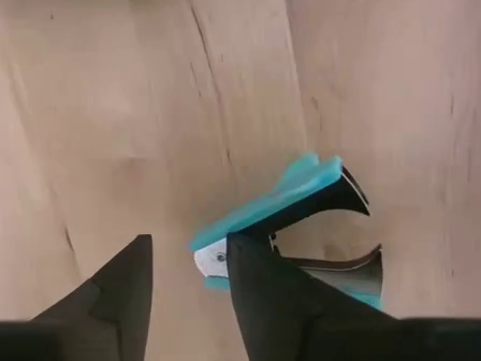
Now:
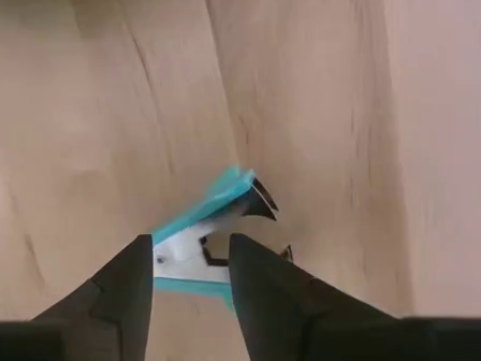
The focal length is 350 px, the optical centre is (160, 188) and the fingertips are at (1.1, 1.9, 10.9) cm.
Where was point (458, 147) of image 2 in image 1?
out of view
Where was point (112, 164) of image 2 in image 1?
[161, 152]
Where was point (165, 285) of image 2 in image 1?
[221, 286]
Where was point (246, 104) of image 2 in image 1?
[322, 84]
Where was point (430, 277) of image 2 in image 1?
out of view
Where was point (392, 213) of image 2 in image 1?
out of view
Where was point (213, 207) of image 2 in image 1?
[290, 200]
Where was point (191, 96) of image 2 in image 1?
[257, 75]
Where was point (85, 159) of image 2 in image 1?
[131, 145]
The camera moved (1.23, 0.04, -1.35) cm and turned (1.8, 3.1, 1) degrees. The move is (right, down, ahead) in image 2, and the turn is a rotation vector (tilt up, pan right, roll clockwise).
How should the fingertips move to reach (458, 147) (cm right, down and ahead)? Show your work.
In image 1: out of view, so can't triangulate
Depth by eye ≈ 11.1 cm
Right of the camera = (x − centre x) × depth ÷ focal length = (458 − 160) × 11.1 ÷ 350 = 9.5 cm
Down from the camera = (y − centre y) × depth ÷ focal length = (147 − 188) × 11.1 ÷ 350 = -1.3 cm
From the fingertips = (right, down, depth) − fingertips = (9.5, -1.3, 11.1) − (1.1, 1.9, 10.9) = (8.4, -3.2, 0.2) cm
Is that point where the fingertips would close? no
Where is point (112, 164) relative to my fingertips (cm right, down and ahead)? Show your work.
In image 1: (161, 152)
Lens distortion: small
Without the rotation = (161, 152) rotated by (-1.8, -3.1, -1) degrees = (142, 163)
Parallax in x = 142 − 112 = 30 px
Pixels from centre = 142 − 160 = -18 px
Depth = (focal length × move right − pixels from centre × move ahead) ÷ parallax = (350 × 1.23 − (-18) × (-1.35)) ÷ 30 = (430.5 − 24.3) ÷ 30 = 406.2 ÷ 30 = 13.5 cm
Right of the camera = (x − centre x) × depth ÷ focal length = (112 − 160) × 13.5 ÷ 350 = -1.9 cm
Down from the camera = (y − centre y) × depth ÷ focal length = (164 − 188) × 13.5 ÷ 350 = -0.9 cm
From the fingertips = (right, down, depth) − fingertips = (-1.9, -0.9, 13.5) − (1.1, 1.9, 10.9) = (-3.0, -2.8, 2.6) cm
Is that point where the fingertips would close? no
